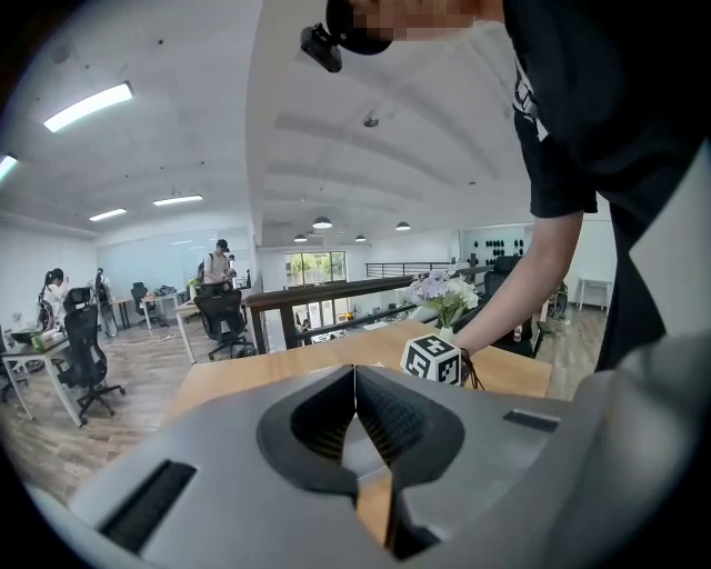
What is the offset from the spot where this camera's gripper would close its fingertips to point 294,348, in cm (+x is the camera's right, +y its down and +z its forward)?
(-31.8, 27.7, 70.0)

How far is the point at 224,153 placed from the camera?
97.61 inches

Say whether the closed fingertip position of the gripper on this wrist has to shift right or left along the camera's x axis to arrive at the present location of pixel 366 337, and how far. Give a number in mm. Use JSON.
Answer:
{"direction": "right", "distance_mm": 49}

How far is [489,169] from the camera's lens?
3.297m

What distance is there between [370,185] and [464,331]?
5.401 meters

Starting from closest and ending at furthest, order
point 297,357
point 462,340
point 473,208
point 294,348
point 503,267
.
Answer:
point 462,340, point 297,357, point 294,348, point 503,267, point 473,208

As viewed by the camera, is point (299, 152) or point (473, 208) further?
point (473, 208)

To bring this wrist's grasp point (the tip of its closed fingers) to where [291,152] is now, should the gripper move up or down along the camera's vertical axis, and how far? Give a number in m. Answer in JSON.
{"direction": "up", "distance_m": 2.979}

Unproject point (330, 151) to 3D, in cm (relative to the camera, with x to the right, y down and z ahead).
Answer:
(-54.9, -298.0, 316.6)

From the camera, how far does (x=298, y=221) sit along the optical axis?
254.46 inches

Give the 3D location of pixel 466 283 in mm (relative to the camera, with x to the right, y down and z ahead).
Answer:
(427, -2, 579)

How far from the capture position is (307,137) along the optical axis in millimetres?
2641

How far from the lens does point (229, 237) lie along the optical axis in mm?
4237

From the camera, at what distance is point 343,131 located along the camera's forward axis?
260.3cm

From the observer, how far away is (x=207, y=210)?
3.590 meters

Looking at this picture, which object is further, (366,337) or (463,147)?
(463,147)

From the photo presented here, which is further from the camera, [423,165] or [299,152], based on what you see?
[423,165]

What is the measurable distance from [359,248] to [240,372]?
670.4 cm

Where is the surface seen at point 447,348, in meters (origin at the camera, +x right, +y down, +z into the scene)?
(0.155, 0.108, 0.252)

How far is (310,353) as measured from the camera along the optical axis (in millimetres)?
698

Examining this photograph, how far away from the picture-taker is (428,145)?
289.1cm

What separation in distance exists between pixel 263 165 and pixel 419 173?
14.017ft

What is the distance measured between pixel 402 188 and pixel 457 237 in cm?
279.4

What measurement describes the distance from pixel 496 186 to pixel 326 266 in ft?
21.493

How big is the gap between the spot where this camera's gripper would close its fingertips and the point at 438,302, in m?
0.556

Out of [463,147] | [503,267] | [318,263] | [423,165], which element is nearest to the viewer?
[503,267]

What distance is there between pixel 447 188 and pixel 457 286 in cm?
589.9
